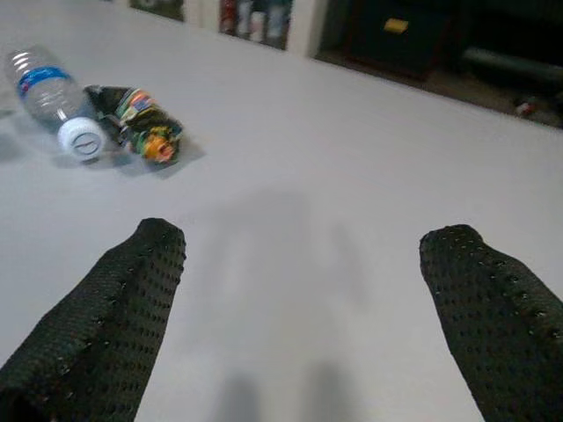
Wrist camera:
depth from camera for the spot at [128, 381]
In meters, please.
The spot at [128, 381] sits about 0.068m away.
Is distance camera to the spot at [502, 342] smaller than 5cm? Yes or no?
No.
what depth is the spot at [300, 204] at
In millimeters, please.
275mm or so.
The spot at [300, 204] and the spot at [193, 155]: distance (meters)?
approx 0.106m
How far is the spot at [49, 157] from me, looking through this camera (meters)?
I'd estimate 0.282m.
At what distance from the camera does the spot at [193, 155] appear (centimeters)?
About 30.9cm from the camera.
